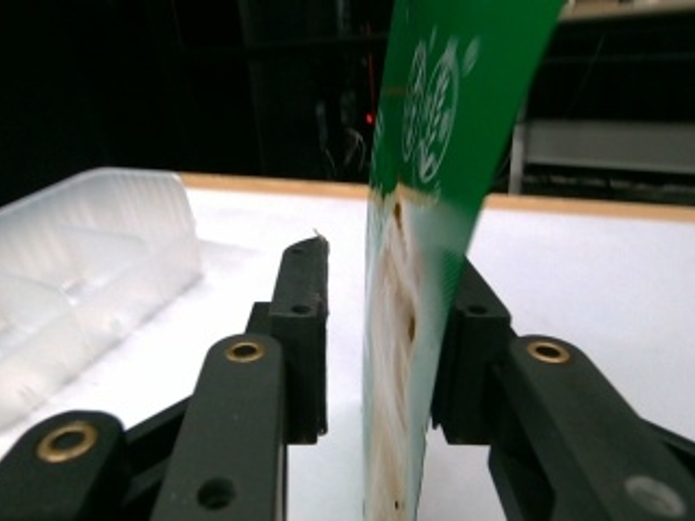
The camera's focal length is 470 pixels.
Report the point-to-point distance between the spot at pixel (7, 183) and the spot at pixel (233, 394). Give it in centimetres.
=> 138.6
How much distance separates the camera from the spot at pixel (355, 326) in centimetres?
=> 34.8
What's the camera depth reading for the spot at pixel (363, 116) in centimetres?
=> 210.5
Does the spot at pixel (226, 155) lie beyond 400 cm of the camera? Reply YES or NO.
=> NO.
Is the camera more than 3 cm away from the spot at pixel (233, 394)? Reply YES or NO.
=> YES.
Farther one, the spot at pixel (246, 437) or the spot at pixel (7, 183)?
=> spot at pixel (7, 183)
I'm wondering how far the spot at pixel (355, 326) is from the spot at pixel (643, 224). Give it in centimetres.
=> 27.8
